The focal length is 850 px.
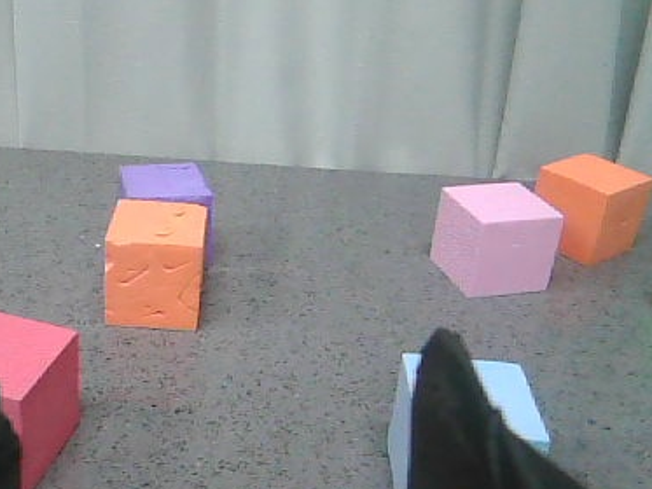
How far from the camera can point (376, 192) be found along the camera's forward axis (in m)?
0.768

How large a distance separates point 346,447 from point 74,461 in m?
0.143

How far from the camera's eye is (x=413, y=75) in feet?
2.541

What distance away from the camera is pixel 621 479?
465mm

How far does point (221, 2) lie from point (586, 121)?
13.40 inches

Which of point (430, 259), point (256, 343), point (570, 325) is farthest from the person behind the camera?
point (430, 259)

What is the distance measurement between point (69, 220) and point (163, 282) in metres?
0.177

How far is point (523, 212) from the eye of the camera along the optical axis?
609mm

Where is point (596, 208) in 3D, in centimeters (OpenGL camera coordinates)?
(19.7, 2.6, -65.9)

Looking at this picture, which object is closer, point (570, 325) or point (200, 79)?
point (570, 325)

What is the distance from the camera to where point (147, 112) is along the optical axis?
2.554 feet

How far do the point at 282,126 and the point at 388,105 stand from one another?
98mm

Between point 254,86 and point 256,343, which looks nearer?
point 256,343

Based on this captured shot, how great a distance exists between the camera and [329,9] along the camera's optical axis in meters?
0.744

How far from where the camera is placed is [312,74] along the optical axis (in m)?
0.770

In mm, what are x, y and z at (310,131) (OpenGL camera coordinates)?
(-15, 104, -796)

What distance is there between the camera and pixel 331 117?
31.10 inches

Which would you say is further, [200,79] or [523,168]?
[523,168]

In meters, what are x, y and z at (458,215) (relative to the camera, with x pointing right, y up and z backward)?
(0.093, 0.020, -0.618)

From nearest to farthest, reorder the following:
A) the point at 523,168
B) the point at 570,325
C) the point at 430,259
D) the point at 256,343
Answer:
the point at 256,343 < the point at 570,325 < the point at 430,259 < the point at 523,168

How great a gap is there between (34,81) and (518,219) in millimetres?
443

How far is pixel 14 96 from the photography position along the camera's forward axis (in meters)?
0.763

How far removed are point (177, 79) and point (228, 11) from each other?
0.250ft
